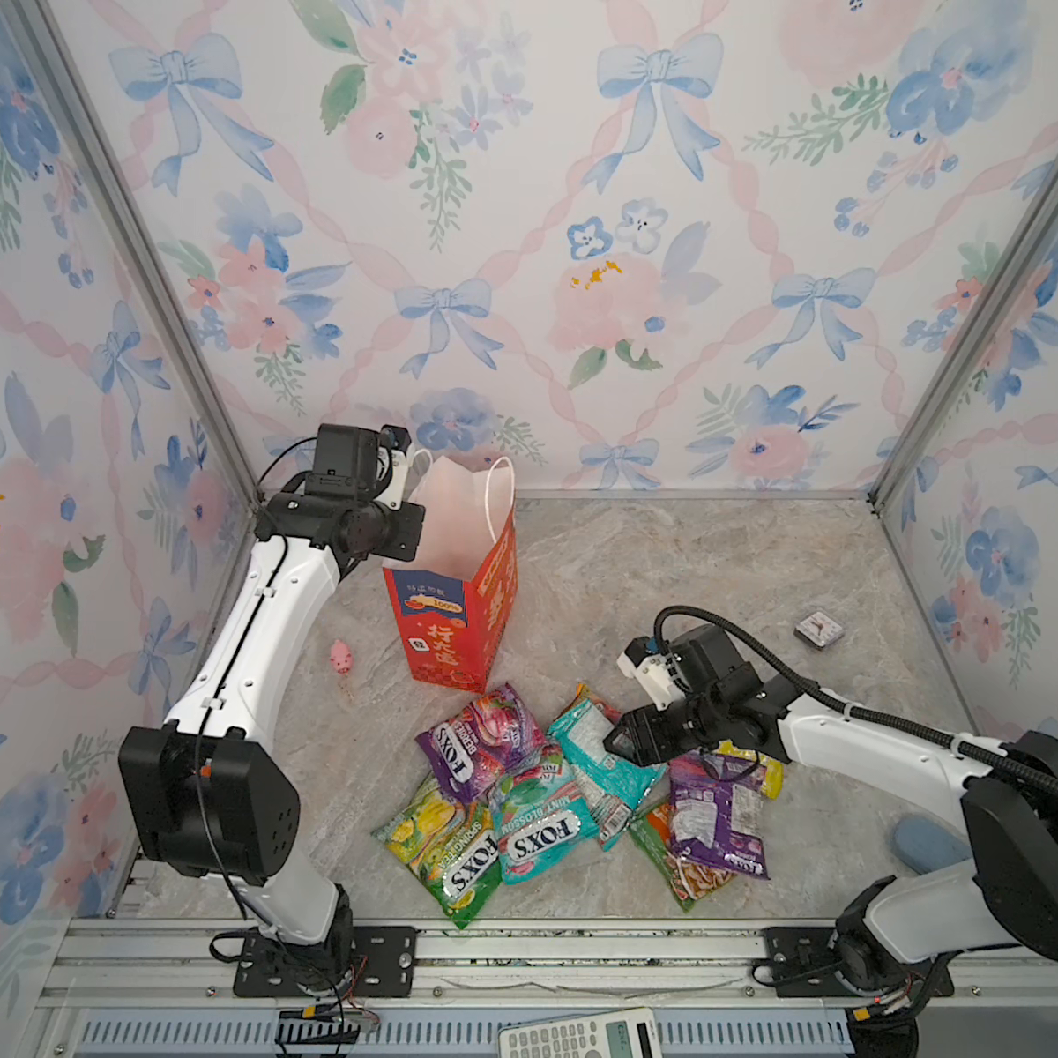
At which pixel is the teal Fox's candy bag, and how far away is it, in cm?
(540, 820), 81.0 cm
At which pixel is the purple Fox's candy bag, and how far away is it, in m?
(492, 738), 0.873 m
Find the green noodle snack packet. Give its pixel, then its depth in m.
(688, 880), 0.802 m
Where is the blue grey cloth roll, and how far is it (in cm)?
(918, 838), 81.8 cm
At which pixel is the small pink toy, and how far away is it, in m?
(339, 657), 0.988 m
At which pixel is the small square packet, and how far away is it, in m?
(817, 628), 1.024 m
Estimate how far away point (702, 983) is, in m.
0.747
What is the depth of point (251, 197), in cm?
86.3
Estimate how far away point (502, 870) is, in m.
0.807
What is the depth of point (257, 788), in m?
0.439
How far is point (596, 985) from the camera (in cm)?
74.7
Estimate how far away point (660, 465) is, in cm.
123.1
